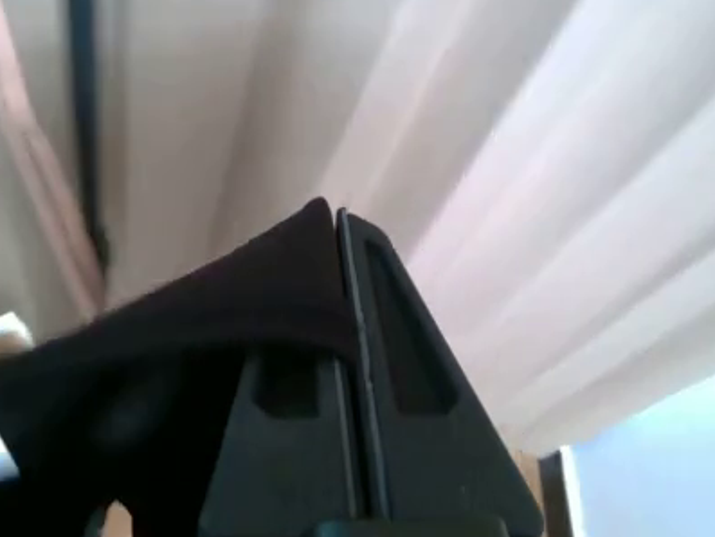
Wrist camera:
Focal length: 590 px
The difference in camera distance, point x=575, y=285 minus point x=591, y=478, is -20 centimetres.
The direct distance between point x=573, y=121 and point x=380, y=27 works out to 23 centimetres.
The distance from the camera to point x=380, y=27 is 53 centimetres.
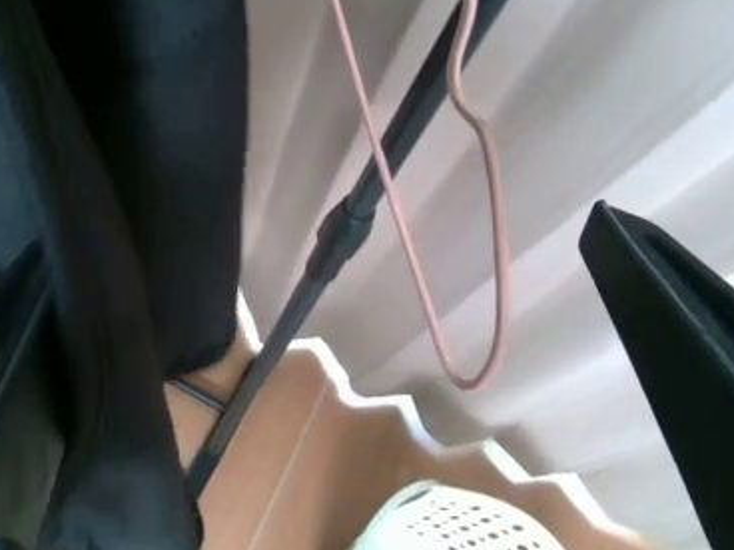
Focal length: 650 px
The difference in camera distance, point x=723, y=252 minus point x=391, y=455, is -53 centimetres.
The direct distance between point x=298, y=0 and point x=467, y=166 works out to 24 centimetres.
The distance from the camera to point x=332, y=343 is 114 centimetres.
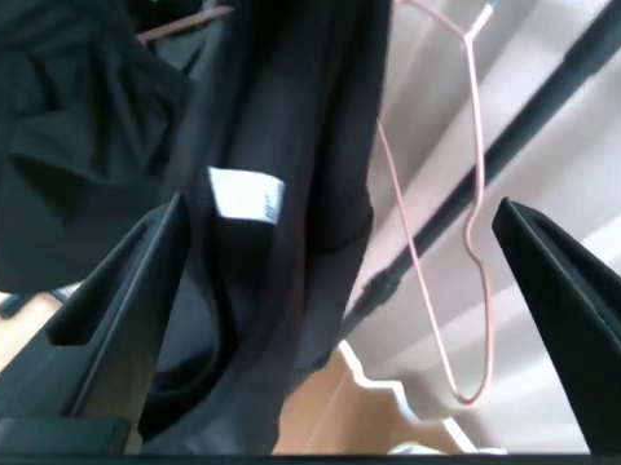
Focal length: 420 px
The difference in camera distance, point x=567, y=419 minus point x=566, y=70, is 73 centimetres.
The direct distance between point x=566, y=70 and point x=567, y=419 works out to 101 centimetres.
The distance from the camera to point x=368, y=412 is 116 centimetres.
